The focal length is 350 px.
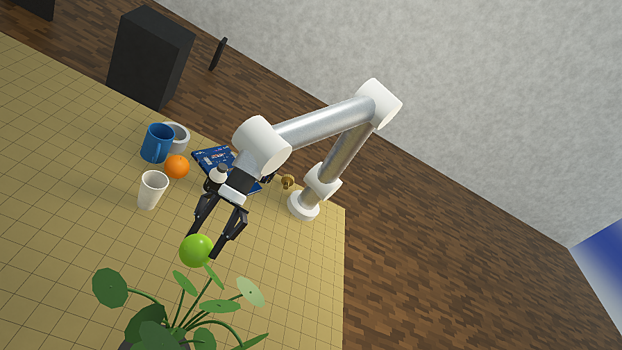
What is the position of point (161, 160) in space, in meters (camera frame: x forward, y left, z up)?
(1.074, 0.453, 0.045)

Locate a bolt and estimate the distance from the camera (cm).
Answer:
(287, 180), 129.6 cm

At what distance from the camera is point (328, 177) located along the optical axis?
3.692 feet

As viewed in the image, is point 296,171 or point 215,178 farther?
point 296,171

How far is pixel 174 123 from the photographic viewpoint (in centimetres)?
116.2

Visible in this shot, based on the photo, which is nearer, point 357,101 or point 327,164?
point 357,101

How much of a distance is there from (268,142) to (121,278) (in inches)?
15.31

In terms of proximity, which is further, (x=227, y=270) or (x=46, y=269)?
(x=227, y=270)

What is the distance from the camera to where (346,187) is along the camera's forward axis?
2910 millimetres

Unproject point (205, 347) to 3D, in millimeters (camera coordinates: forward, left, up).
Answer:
(557, 166, -271)

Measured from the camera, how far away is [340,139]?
3.352 ft

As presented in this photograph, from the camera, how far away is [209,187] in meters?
1.067

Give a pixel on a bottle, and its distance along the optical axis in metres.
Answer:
(215, 178), 1.046 metres

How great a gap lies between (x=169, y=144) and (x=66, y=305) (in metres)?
0.488

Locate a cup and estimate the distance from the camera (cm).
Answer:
[150,194], 89.6 cm

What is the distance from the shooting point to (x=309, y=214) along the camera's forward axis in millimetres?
1230

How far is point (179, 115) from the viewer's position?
95.55 inches

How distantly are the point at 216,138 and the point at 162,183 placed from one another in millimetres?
1575

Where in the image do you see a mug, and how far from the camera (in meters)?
[157, 145], 1.010 meters

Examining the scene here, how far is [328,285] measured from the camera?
3.623ft

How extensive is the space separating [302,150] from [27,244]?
7.489ft
